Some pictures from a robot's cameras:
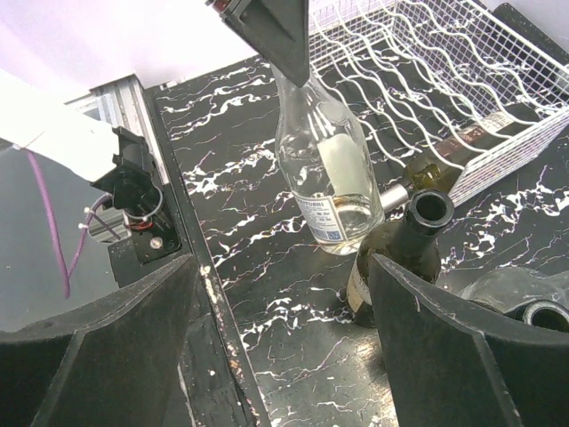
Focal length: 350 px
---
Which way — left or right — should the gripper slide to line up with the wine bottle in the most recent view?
Right
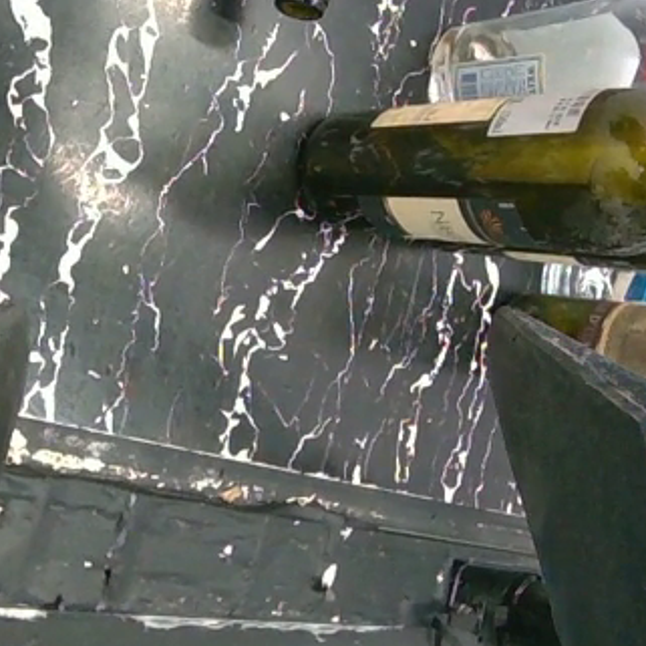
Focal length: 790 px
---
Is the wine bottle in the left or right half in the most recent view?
Right
